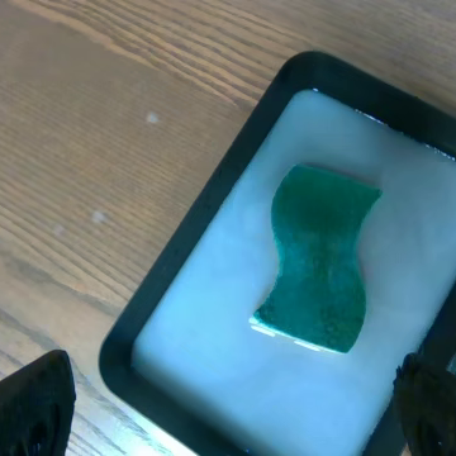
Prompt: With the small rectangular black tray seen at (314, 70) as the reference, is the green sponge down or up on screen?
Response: down

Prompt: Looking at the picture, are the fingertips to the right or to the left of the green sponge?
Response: left

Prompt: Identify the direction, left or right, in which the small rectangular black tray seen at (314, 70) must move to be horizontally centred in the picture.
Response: left

